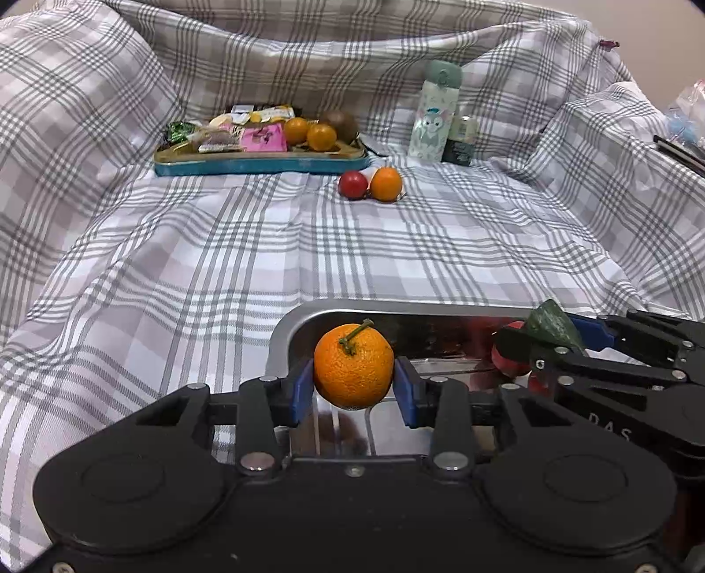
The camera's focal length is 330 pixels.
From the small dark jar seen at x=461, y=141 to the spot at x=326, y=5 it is 13.5 inches.
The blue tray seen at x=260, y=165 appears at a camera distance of 15.4 inches.
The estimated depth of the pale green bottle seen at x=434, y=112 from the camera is 19.2 inches.
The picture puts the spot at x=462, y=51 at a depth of 18.1 inches.
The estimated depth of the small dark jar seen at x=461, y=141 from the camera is 20.9 inches.
